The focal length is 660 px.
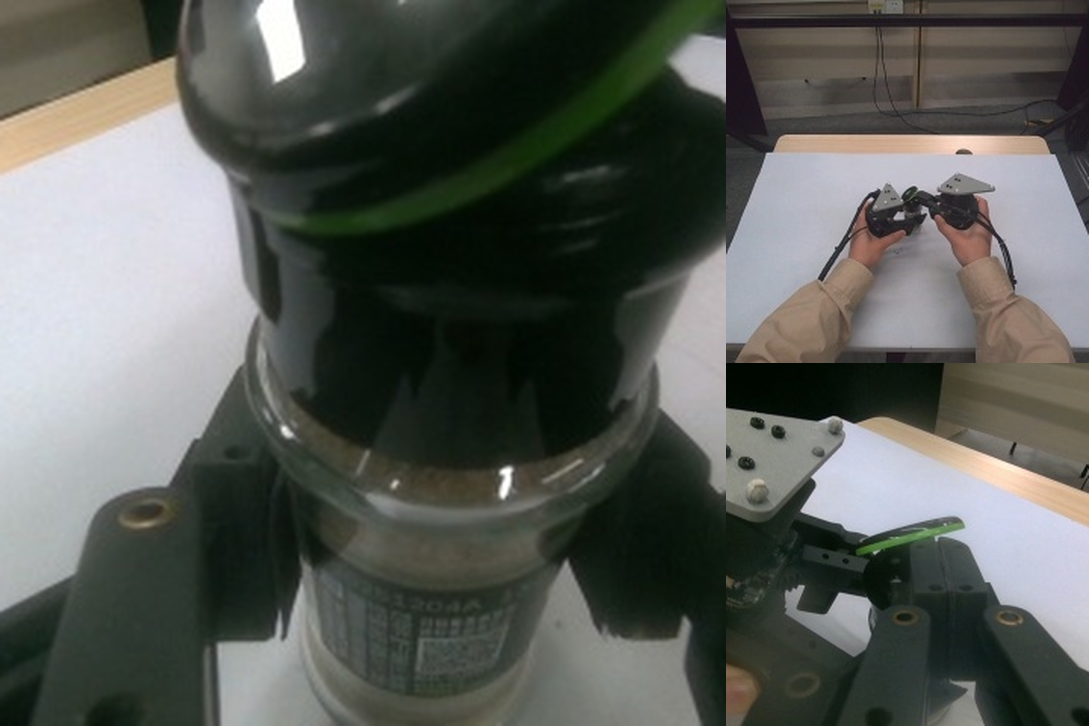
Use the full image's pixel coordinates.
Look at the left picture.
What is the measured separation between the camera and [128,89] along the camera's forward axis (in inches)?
14.91

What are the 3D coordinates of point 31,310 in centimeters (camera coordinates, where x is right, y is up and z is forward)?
(-10.0, 1.6, 19.8)

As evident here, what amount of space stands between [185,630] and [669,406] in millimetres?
149

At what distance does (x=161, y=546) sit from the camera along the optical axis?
62 mm

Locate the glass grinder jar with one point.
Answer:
(430, 576)

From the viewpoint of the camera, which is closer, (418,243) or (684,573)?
(418,243)

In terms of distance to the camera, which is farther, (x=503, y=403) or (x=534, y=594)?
(x=534, y=594)

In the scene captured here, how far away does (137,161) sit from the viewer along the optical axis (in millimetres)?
269

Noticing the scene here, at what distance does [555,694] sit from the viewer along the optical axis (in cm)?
11.7

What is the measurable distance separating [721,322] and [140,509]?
181 mm

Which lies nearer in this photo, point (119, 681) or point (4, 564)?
point (119, 681)

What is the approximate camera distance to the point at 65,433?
0.532 ft

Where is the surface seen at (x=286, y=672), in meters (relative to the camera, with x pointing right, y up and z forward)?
(-0.014, -0.057, 0.120)

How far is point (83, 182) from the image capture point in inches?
10.03

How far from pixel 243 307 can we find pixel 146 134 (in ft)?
0.441

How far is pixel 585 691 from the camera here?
4.63 inches

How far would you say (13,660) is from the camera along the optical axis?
0.061 m

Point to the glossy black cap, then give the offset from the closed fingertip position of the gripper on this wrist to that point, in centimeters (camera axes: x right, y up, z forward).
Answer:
(446, 182), offset (-0.4, 1.9, -7.2)

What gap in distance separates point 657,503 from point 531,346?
3.5 centimetres
